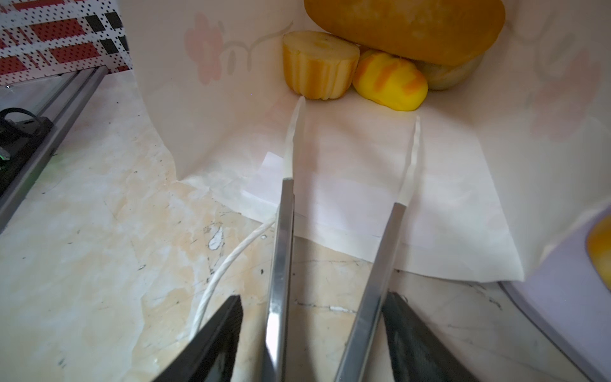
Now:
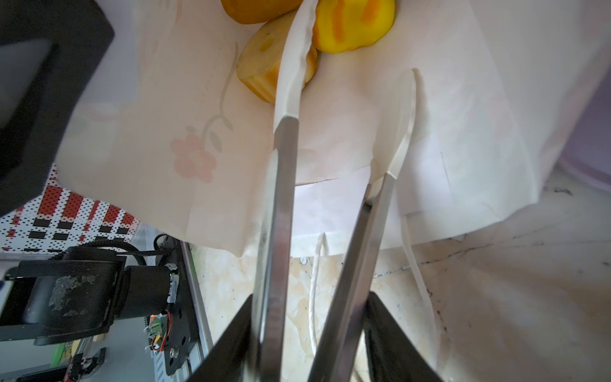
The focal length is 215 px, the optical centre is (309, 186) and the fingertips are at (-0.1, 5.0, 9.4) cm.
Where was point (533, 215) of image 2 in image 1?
[469, 312]
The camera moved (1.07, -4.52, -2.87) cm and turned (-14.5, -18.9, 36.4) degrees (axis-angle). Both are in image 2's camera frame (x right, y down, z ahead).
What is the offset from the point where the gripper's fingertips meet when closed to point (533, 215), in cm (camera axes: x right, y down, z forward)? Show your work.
In image 1: (469, 312)
Lens distortion: small
With the camera's turn undone = (469, 312) rotated by (14.5, 18.9, -36.4) degrees = (654, 104)
Parallax in x = 654 - 533 = 121 px
Pixels from centre = 654 - 309 = 345 px
Depth = (focal length · move right - pixels from centre · move ahead) / parallax = (215 · 1.07 - 345 · (-2.87)) / 121 = (230.05 - (-990.15)) / 121 = 1220.2 / 121 = 10.1 cm
Right of the camera = (x - centre x) · depth / focal length = (533 - 309) · 10.1 / 215 = 10.5 cm
Down from the camera = (y - centre y) · depth / focal length = (215 - 186) · 10.1 / 215 = 1.4 cm
From the fingertips = (right, down, depth) - fingertips = (10.5, 1.4, 10.1) - (-0.1, 5.0, 9.4) = (10.6, -3.6, 0.7) cm
Would closing now pinch that exact spot? no
